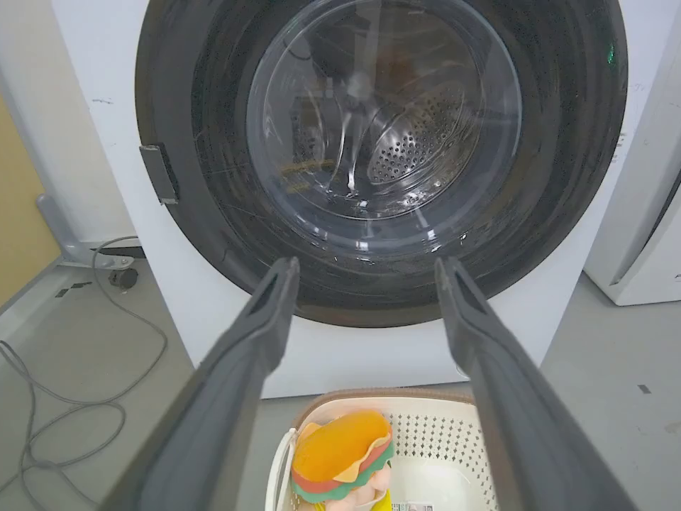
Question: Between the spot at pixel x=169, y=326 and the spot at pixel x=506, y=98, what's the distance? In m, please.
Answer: ~0.835 metres.

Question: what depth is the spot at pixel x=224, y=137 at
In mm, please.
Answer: ~367 millimetres.

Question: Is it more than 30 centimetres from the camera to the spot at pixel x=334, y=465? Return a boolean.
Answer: True

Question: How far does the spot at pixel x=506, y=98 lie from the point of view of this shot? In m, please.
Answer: ~0.364 metres.

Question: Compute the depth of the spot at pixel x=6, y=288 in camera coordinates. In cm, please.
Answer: ~83.6 centimetres.

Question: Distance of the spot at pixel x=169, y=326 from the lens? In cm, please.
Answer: ~85.0 centimetres.

